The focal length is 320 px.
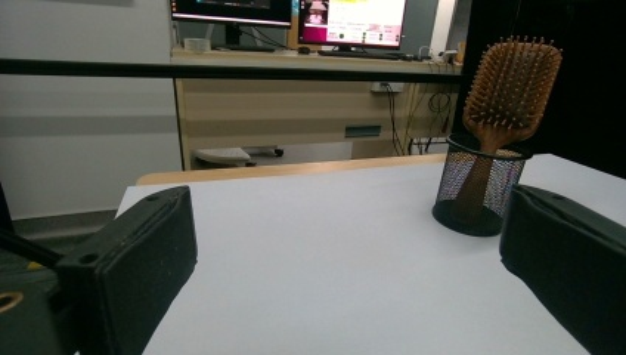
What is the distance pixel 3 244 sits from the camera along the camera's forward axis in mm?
1021

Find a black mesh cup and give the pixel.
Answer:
(477, 182)

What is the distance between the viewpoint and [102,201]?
4.443 feet

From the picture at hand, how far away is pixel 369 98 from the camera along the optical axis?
5.417ft

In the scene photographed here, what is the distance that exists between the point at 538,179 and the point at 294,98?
1.151 meters

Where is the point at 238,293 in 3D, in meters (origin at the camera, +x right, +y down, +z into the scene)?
(-0.061, 0.093, 0.259)

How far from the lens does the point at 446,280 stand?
28.9cm

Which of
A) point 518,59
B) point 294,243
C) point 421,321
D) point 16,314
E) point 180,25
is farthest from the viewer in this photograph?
point 180,25

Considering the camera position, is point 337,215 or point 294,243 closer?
point 294,243

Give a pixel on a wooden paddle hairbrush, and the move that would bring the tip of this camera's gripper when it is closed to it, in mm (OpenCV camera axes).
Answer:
[511, 83], offset (218, -116, 252)

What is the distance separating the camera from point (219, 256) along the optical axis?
300 millimetres

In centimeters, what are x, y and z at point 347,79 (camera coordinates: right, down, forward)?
(12.9, -37.5, 122.0)

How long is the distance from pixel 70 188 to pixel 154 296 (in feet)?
5.080

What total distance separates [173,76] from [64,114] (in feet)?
1.720

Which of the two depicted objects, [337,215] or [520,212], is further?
[337,215]

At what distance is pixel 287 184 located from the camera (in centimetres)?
46.2

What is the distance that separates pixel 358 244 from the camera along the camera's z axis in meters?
0.333

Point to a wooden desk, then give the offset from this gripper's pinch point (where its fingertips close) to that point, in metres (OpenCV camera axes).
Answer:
[296,95], offset (-0.093, -0.396, 1.402)

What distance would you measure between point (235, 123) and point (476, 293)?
134.2 cm

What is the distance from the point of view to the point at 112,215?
138.1 cm
